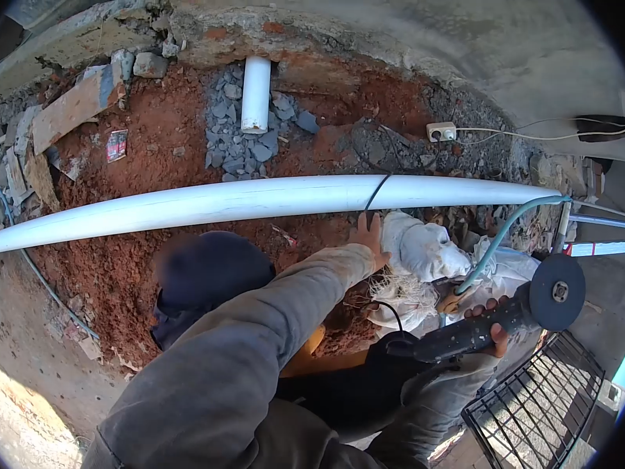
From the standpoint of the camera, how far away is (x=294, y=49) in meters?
0.553

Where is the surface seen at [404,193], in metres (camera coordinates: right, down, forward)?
(0.230, -0.102, 0.564)

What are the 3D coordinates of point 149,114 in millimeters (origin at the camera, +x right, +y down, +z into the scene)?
(-530, -402, 585)

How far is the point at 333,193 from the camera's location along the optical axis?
0.525 m

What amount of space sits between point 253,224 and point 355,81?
2.075ft

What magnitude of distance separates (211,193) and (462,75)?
2.897 ft

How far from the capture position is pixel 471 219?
0.780m

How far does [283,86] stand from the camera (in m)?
0.791

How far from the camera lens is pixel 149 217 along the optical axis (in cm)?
44.8

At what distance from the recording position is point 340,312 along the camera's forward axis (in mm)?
725

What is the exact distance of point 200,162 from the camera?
69.8cm

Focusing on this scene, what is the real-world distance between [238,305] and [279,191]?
1.027ft

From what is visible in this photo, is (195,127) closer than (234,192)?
No

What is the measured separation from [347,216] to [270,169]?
0.322 metres

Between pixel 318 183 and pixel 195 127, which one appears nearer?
pixel 318 183

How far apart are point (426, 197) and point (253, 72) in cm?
66.1

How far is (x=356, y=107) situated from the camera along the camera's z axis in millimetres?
892

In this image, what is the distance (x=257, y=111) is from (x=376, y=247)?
55.8cm

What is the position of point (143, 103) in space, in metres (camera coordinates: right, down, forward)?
(-0.561, -0.449, 0.570)

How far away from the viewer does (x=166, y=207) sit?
1.485 ft

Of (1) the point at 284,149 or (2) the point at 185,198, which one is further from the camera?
(1) the point at 284,149
